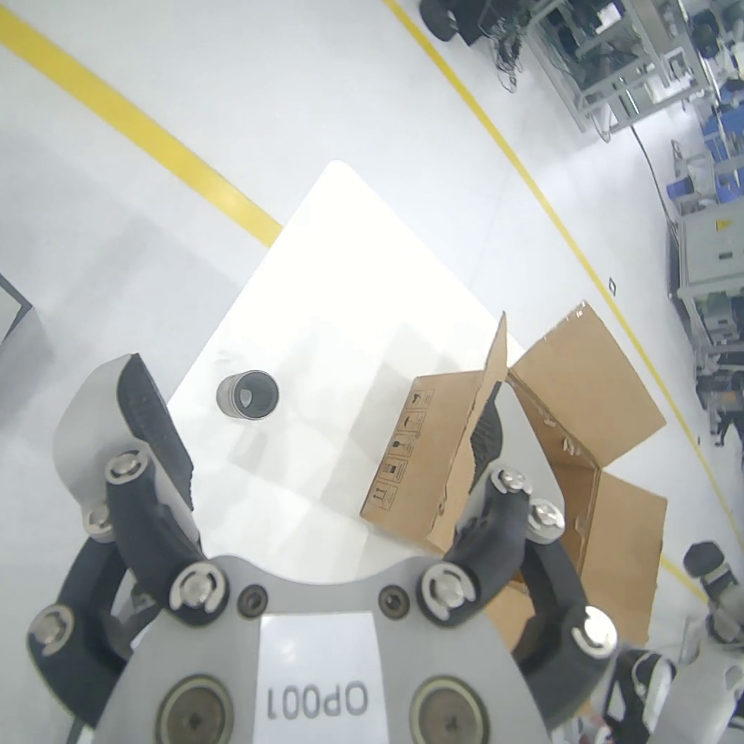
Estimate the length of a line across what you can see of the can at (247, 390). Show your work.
Real size ≈ 4.9 cm
Opposite edges: (247, 371), (247, 419)
Size in pixels = 419 − 371 = 48 px
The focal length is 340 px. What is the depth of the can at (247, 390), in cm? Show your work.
Distance from the camera = focal length × real size / size in pixels = 340 × 4.9 / 48 = 34.7 cm
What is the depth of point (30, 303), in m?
0.76
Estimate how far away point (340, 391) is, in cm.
48.0
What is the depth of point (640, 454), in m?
2.74
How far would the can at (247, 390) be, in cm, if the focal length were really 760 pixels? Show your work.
Distance from the camera = focal length × real size / size in pixels = 760 × 4.9 / 48 = 77.6 cm
